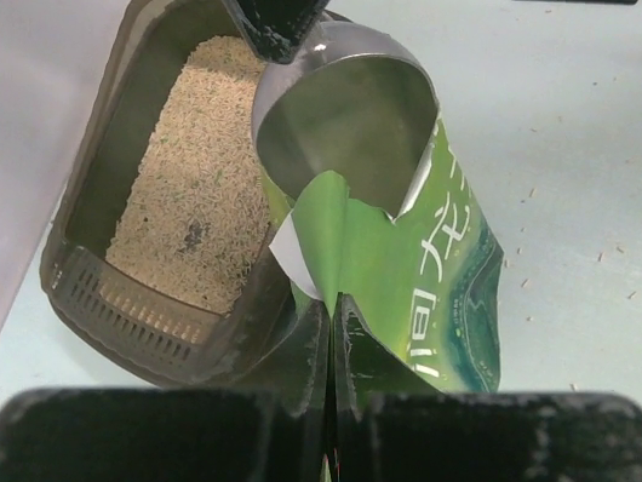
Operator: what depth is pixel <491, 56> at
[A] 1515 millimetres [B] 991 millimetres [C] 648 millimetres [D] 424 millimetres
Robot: [D] 424 millimetres
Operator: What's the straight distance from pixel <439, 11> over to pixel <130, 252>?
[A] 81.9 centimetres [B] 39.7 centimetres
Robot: [B] 39.7 centimetres
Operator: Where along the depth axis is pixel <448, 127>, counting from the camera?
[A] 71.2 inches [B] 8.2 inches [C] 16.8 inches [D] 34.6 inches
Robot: [C] 16.8 inches
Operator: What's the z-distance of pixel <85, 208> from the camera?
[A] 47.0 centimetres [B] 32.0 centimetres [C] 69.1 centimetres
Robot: [A] 47.0 centimetres
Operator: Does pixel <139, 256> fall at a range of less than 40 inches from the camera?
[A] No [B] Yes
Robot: [B] Yes
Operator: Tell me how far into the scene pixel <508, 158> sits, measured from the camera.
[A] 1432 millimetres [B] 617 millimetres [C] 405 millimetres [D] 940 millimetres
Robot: [C] 405 millimetres
